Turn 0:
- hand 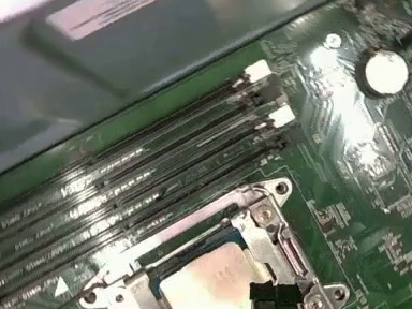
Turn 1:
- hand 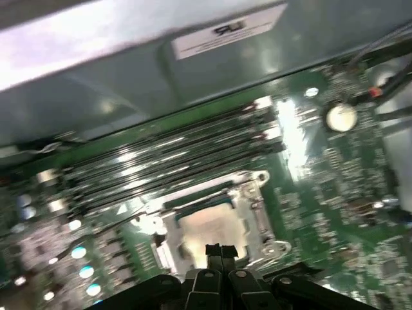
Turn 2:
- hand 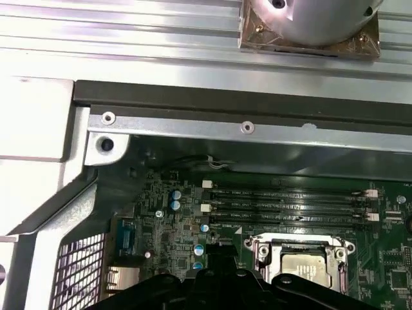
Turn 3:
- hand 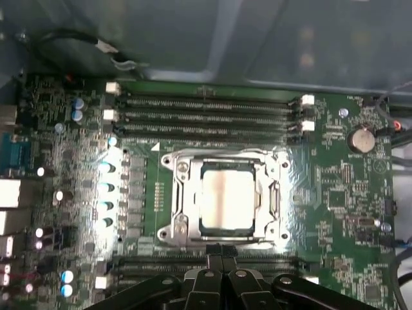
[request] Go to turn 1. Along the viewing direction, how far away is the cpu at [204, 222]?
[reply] 18.0 cm
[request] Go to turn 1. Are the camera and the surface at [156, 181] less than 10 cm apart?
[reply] nope
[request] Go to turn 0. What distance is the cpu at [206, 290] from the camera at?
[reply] 18.3 cm
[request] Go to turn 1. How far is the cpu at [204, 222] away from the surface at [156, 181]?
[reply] 4.5 cm
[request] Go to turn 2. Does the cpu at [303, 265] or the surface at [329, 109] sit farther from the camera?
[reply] the cpu at [303, 265]
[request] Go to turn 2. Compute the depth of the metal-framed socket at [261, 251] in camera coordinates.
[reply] 22.5 cm
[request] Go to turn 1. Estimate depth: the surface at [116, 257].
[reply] 18.2 cm
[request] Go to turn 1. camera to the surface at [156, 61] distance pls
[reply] 7.5 cm
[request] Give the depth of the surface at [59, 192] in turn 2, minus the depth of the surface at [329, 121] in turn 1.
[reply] -9.3 cm
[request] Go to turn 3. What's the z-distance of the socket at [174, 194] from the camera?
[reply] 19.4 cm
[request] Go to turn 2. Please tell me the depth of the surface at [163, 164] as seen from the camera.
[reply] 21.1 cm
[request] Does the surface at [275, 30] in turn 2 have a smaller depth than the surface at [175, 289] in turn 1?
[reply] nope
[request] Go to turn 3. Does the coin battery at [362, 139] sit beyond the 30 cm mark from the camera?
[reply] nope
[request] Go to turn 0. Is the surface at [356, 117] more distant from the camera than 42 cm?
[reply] nope
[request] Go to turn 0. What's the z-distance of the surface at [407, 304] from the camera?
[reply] 19.4 cm
